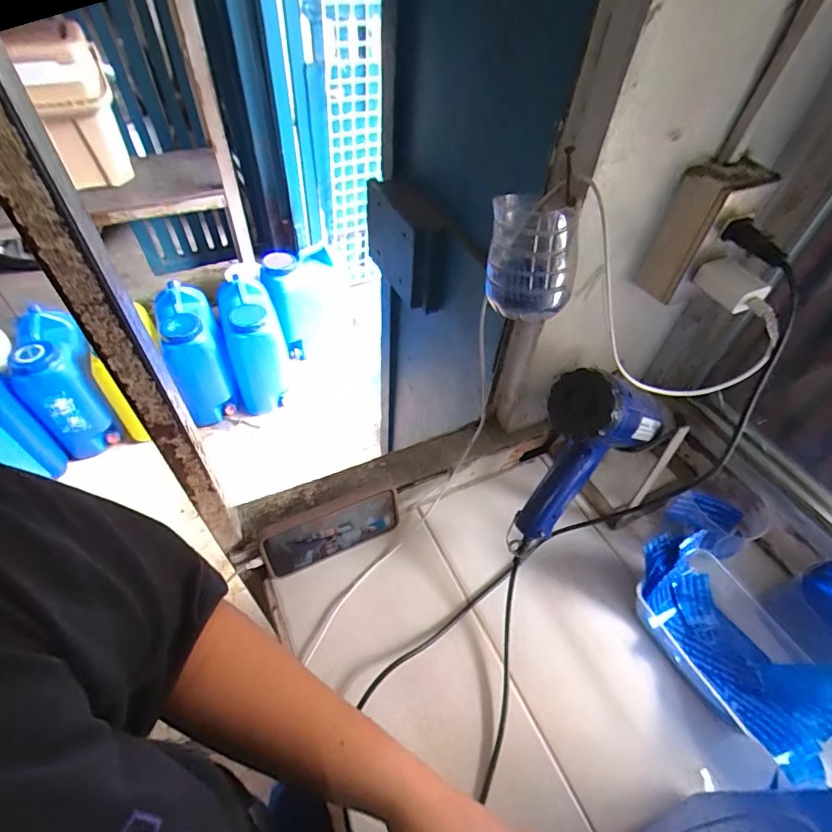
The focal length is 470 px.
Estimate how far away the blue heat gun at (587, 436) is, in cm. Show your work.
Edge pixels: (514, 527), (658, 399)
Physical size across the line of sight ≈ 20.7 cm
Size in the image = sqrt((658 - 514)^2 + (527 - 399)^2) = 193 px
Distance from the camera = focal length * physical size / size in the image = 470 * 20.7 / 193 = 50.4 cm
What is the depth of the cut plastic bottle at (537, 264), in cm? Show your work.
Edge pixels: (531, 194), (531, 321)
Physical size across the line of sight ≈ 11.2 cm
Size in the image = 321 - 194 = 127 px
Distance from the camera = focal length * physical size / size in the image = 470 * 11.2 / 127 = 41.4 cm
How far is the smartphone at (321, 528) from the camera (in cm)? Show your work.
Edge pixels: (262, 560), (396, 501)
Physical size across the line of sight ≈ 17.3 cm
Size in the image = sqrt((396 - 262)^2 + (560 - 501)^2) = 146 px
Distance from the camera = focal length * physical size / size in the image = 470 * 17.3 / 146 = 55.7 cm
